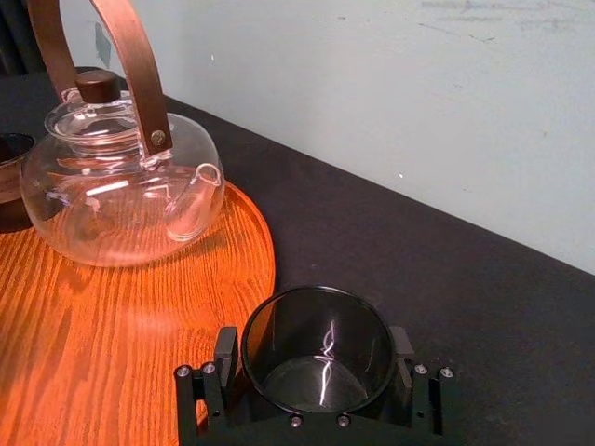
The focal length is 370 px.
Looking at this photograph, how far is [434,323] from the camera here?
237mm

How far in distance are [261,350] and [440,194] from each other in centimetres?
24.2

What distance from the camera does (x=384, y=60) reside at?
0.328 m

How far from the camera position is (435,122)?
1.050ft

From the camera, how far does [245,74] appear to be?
0.460m

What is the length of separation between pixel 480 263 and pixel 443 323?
76 millimetres

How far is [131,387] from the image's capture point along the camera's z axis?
0.197 metres

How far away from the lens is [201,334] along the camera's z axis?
22.6cm

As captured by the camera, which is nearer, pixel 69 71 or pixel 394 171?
pixel 69 71

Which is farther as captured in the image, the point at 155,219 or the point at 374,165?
the point at 374,165

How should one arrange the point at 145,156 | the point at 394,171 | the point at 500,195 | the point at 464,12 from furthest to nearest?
the point at 394,171
the point at 500,195
the point at 464,12
the point at 145,156

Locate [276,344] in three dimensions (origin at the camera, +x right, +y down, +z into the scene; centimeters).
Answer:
(-1.1, 6.3, 18.8)

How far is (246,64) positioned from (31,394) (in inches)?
15.46

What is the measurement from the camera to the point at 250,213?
0.319 m

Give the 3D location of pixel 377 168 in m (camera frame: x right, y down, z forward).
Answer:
(0.084, -0.056, 0.383)

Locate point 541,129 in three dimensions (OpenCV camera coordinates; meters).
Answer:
(0.179, -0.069, 0.267)

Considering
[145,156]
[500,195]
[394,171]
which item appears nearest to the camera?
[145,156]

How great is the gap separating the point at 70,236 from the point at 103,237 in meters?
0.024

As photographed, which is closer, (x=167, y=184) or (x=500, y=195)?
(x=167, y=184)

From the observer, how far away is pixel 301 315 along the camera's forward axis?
187 mm

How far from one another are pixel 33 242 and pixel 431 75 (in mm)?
355

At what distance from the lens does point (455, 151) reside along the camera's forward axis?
1.043 feet

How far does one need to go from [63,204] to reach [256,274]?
0.448 ft
